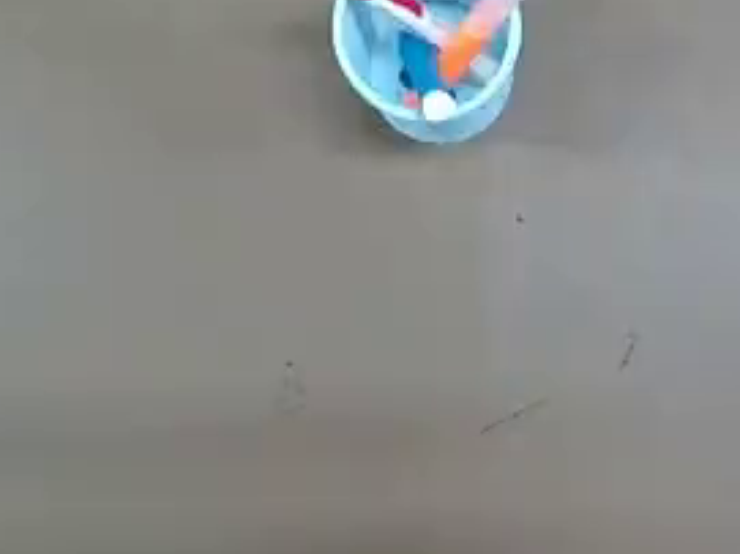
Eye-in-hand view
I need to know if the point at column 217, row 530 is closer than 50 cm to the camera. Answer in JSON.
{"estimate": false}
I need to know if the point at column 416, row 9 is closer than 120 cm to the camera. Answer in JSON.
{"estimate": true}
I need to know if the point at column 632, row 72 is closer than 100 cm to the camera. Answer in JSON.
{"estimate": true}
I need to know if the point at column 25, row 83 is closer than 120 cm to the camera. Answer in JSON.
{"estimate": true}
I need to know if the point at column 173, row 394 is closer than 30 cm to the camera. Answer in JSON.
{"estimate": false}
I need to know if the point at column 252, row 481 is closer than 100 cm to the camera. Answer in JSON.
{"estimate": true}
